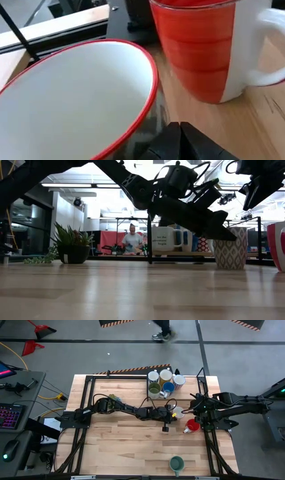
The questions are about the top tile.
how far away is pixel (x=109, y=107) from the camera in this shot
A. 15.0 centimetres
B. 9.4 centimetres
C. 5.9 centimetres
A
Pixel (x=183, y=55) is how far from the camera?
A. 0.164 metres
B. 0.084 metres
A
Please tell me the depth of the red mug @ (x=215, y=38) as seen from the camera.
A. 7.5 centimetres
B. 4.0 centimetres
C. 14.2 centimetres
C
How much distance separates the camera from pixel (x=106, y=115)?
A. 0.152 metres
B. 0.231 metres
A
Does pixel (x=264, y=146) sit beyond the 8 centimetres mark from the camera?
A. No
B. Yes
B
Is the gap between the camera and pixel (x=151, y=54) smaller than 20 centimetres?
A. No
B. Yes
A
